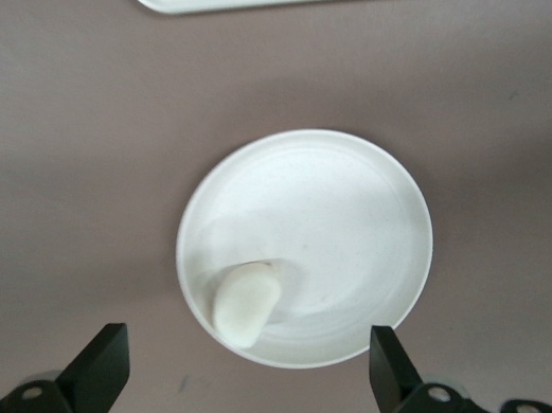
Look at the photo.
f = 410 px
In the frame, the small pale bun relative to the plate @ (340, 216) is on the left.
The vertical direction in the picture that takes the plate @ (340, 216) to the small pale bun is down.
